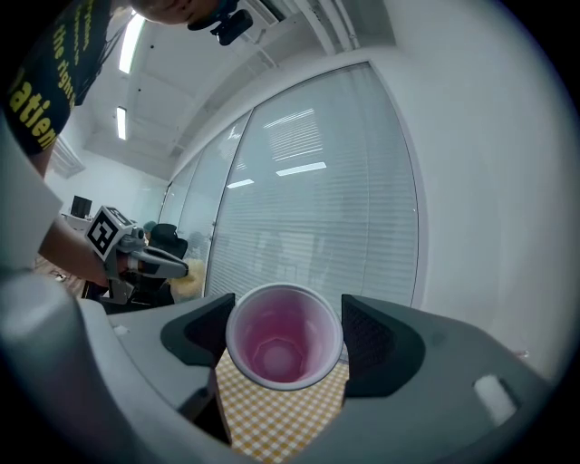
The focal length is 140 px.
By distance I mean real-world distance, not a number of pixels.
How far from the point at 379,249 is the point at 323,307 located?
0.392 meters

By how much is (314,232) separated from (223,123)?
200.1cm

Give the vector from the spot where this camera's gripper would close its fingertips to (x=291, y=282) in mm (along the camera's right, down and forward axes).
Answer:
(13, 152, 419)

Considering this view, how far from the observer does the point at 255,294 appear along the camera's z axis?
8.9 centimetres

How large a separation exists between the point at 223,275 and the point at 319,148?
0.880m

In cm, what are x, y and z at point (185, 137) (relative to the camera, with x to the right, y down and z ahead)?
(-268.5, -240.6, 260.6)

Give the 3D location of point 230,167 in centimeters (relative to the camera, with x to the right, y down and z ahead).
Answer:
(-47.4, -51.0, 99.3)

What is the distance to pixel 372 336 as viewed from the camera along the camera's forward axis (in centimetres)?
5.1

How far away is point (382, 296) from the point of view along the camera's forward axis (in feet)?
1.135

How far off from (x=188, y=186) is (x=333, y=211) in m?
2.094

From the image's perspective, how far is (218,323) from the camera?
0.213 feet

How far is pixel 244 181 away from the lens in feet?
2.746

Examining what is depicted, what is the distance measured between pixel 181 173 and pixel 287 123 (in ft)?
8.985

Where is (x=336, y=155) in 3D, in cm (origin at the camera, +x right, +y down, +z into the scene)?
(19.8, -31.9, 52.2)

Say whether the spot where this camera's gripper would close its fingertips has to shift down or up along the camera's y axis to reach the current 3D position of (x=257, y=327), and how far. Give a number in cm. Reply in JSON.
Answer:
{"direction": "down", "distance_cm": 1.9}

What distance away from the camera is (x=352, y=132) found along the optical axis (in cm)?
49.8

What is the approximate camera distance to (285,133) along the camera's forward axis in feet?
2.383

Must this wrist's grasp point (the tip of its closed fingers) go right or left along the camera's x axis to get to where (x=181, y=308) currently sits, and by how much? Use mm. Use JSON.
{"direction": "left", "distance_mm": 46}

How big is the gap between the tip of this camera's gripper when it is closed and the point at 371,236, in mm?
402

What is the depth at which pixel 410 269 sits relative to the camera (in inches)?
12.47

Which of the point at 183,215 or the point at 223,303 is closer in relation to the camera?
the point at 223,303

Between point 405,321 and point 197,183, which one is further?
point 197,183

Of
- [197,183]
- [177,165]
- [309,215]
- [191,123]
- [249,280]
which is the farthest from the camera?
[177,165]

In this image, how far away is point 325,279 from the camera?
457mm

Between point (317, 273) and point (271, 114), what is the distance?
1.159m

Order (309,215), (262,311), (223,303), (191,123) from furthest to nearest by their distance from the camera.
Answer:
(191,123)
(309,215)
(262,311)
(223,303)

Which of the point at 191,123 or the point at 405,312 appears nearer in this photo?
the point at 405,312
